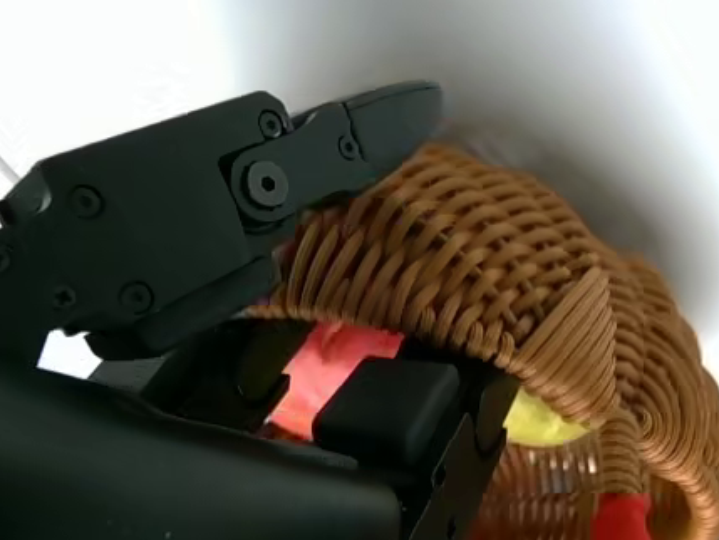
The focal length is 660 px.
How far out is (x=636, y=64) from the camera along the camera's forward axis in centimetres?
16.8

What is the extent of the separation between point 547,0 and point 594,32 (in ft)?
0.048

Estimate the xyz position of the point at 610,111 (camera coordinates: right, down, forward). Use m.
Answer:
(0.070, -0.044, 0.182)

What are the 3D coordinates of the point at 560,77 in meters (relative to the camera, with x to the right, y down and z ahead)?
(0.054, -0.052, 0.178)

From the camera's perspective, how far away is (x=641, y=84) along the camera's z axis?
17.2 cm

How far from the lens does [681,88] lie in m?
0.170

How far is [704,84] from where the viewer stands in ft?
0.552

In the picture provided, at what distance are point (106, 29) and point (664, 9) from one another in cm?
16.1

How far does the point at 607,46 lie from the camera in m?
0.167

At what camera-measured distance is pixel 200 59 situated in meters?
0.211

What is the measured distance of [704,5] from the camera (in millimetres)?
152

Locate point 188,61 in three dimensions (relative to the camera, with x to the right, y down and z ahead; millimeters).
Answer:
(-52, -64, 212)

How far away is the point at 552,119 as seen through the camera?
0.189 meters

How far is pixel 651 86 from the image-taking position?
17.1 cm
